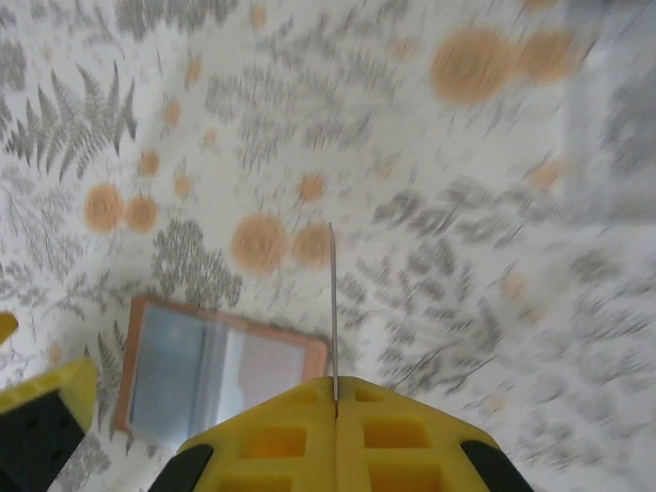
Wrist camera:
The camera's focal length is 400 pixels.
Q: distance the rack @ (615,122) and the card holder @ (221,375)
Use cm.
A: 28.3cm
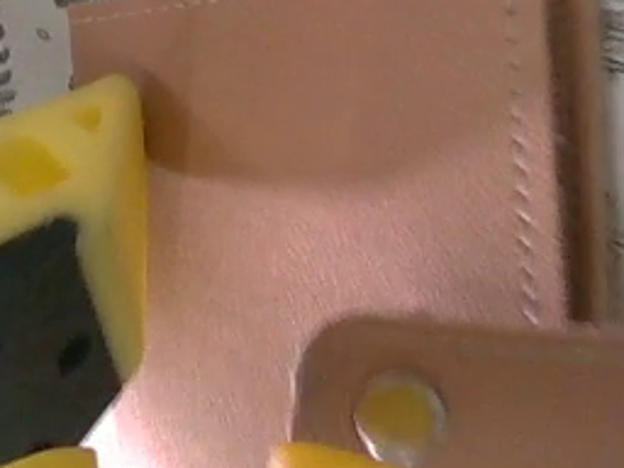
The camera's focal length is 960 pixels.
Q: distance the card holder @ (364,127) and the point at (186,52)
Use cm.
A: 3.0cm
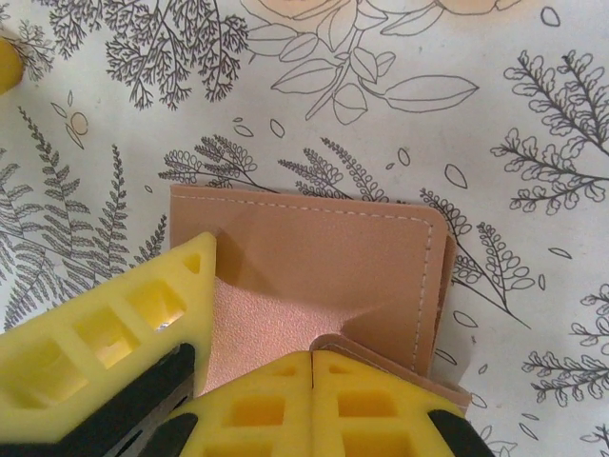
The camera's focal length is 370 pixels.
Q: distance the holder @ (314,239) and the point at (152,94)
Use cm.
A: 6.7cm
